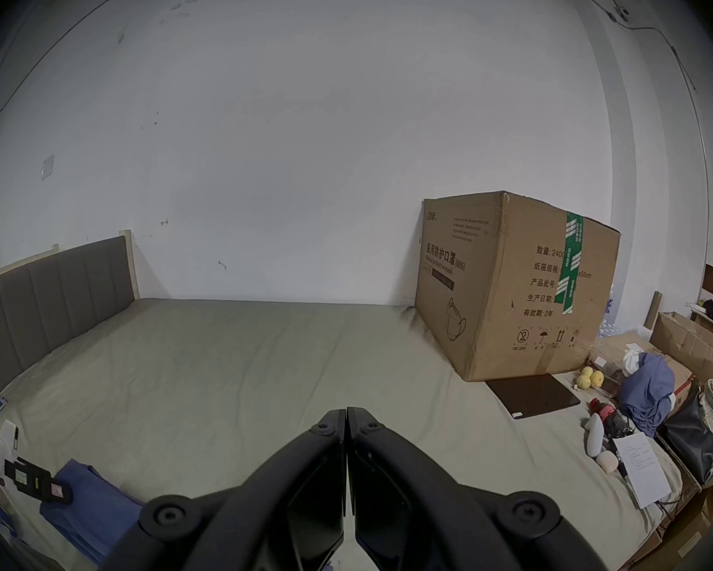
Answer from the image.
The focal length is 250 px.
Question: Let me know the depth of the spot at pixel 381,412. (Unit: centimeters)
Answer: 50.0 centimetres

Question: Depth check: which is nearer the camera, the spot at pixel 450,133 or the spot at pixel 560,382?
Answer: The spot at pixel 560,382

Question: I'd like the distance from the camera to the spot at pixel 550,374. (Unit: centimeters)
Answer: 62.9 centimetres

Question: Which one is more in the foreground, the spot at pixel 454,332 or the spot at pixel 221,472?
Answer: The spot at pixel 221,472

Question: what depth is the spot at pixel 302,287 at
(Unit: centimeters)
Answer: 114.3 centimetres

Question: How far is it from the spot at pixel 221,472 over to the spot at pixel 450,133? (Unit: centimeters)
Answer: 138.7 centimetres

